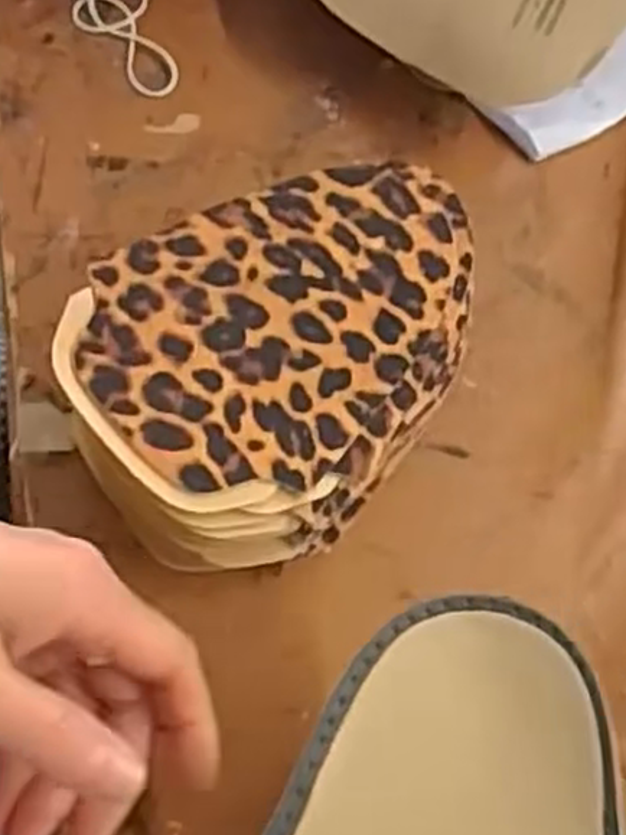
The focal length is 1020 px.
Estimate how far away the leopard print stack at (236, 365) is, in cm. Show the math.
Edges: (50, 360), (462, 360)
Physical span: about 15.0 cm
Apparent span = 462 - 50 = 412 px
Depth = focal length * physical span / apparent span = 1020 * 15.0 / 412 = 37.1 cm
